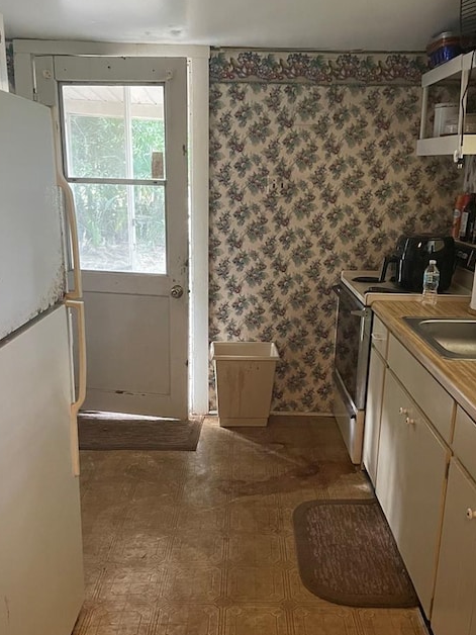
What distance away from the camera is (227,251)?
3.74 meters

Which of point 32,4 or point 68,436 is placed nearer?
point 68,436

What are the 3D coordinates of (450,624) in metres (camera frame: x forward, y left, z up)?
(1.71, -0.62, -0.89)

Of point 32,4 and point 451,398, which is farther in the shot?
point 32,4

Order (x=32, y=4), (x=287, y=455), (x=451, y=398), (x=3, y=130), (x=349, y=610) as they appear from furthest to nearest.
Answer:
(x=287, y=455) > (x=32, y=4) > (x=349, y=610) > (x=451, y=398) > (x=3, y=130)

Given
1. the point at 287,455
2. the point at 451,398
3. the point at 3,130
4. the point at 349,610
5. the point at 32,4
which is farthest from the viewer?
the point at 287,455

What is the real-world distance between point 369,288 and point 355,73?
1.29 meters

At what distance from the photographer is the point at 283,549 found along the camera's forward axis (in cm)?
249

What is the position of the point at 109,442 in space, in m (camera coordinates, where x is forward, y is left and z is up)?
(3.51, 0.74, -0.72)

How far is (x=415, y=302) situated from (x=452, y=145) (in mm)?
739

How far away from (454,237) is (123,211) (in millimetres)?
1864

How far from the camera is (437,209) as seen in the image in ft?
12.0

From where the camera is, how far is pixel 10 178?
1.46 meters

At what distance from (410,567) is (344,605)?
0.28 metres

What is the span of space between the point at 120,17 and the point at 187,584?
250cm

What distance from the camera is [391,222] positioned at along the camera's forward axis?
3675 millimetres

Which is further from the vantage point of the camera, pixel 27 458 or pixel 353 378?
pixel 353 378

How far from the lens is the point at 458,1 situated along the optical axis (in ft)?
8.26

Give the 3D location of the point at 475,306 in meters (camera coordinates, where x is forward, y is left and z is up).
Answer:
(2.59, -1.01, 0.04)

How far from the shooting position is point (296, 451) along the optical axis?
3403mm

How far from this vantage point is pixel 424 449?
2.02 m

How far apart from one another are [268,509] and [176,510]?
43 centimetres

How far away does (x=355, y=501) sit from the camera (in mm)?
2869
